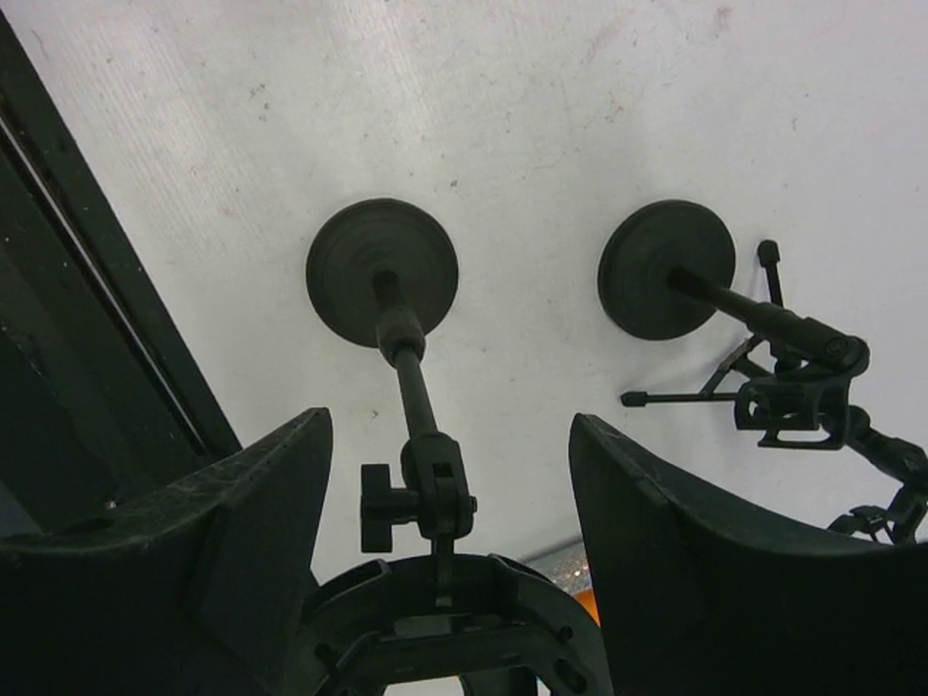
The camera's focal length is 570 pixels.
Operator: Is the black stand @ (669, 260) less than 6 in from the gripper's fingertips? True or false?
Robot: false
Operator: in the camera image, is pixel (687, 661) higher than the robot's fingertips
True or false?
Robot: false
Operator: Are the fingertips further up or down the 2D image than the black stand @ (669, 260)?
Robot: down
